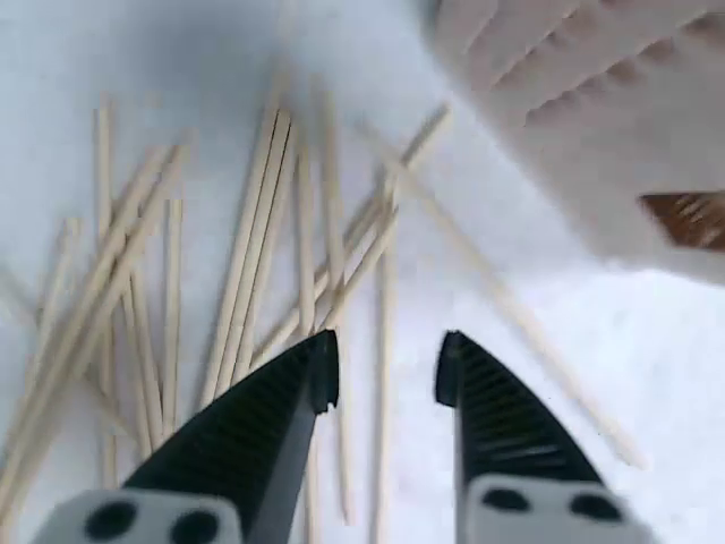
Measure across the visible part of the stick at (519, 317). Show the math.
Actual size ≈ 19.7 cm
Endpoints: (368, 128), (638, 466)
Size in pixels = √((638 - 368)² + (466 - 128)²) = 433 px
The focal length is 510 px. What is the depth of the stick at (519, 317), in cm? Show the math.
Distance = focal length × actual size / size in pixels = 510 × 19.7 / 433 = 23.2 cm
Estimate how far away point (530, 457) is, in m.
0.09
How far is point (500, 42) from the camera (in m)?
0.16
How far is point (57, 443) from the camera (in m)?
0.23
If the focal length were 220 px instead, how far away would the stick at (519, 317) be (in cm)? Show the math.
Distance = focal length × actual size / size in pixels = 220 × 19.7 / 433 = 10.0 cm
